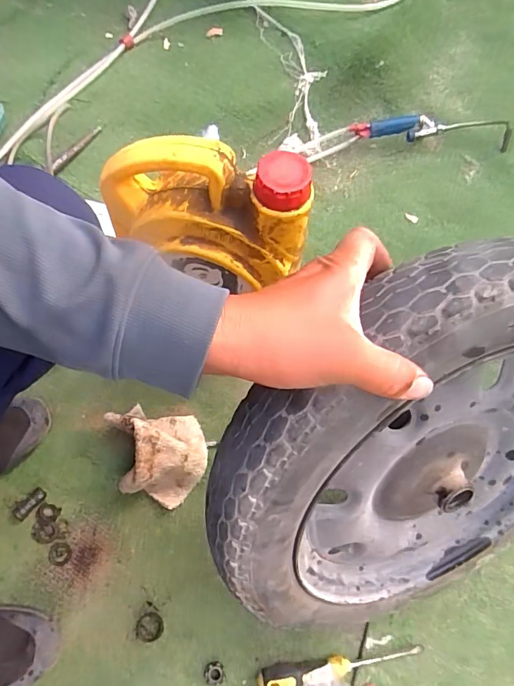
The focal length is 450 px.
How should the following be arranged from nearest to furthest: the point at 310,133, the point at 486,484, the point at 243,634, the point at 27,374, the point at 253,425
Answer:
the point at 253,425, the point at 27,374, the point at 486,484, the point at 243,634, the point at 310,133

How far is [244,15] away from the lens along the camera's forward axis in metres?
0.896

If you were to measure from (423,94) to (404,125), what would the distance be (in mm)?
108

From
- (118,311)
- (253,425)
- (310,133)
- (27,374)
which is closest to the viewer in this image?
(118,311)

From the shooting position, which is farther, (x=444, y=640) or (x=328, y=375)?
(x=444, y=640)

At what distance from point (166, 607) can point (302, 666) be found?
7.19 inches

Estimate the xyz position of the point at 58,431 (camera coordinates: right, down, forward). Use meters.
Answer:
(-0.290, 0.130, 0.635)

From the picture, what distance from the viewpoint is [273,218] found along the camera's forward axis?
446 mm

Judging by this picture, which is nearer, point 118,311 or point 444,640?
point 118,311

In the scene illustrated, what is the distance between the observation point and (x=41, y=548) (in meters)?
0.567

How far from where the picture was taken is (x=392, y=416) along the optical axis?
1.012 feet

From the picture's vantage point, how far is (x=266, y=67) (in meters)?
0.855

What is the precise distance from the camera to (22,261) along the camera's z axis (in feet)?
0.814

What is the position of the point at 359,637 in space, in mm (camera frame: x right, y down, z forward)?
(131, 377, 550)

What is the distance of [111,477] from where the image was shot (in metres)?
0.607

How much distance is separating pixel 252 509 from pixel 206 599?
330mm

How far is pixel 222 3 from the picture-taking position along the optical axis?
2.923 feet

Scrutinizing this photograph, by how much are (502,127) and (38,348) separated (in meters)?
0.859

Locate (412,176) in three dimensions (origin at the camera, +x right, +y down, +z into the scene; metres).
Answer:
(0.271, -0.288, 0.804)

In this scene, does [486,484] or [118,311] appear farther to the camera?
[486,484]

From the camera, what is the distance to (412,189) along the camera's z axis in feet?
2.611

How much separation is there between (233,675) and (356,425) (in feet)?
1.430

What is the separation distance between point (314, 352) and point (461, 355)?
109 mm
